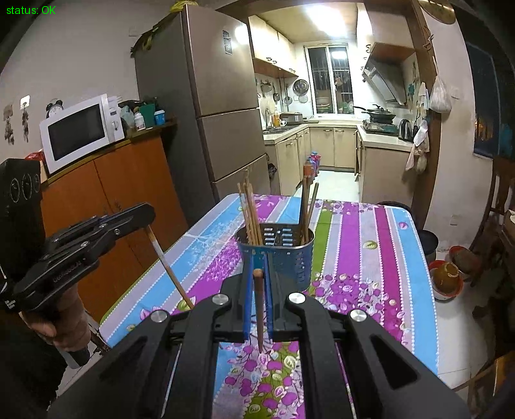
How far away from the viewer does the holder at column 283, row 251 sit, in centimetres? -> 34.4
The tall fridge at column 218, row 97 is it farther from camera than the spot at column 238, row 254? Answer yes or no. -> yes
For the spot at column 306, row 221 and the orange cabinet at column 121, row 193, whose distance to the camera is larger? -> orange cabinet at column 121, row 193
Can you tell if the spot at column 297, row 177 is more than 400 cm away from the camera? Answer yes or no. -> no
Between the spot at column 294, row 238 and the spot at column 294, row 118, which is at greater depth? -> spot at column 294, row 118
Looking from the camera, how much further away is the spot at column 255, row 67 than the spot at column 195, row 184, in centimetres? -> 83.7
